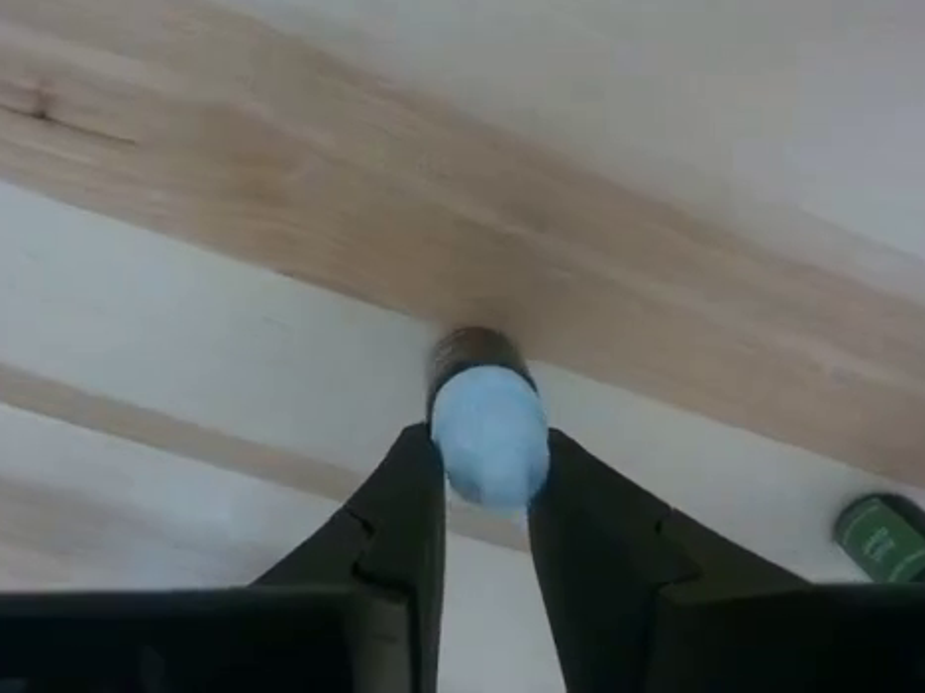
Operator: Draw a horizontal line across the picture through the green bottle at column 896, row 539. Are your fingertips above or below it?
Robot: above
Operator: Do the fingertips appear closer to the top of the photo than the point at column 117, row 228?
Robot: no
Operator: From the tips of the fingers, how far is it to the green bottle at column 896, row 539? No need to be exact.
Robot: 92 millimetres
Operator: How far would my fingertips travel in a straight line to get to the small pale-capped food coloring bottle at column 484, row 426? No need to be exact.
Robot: 19 millimetres
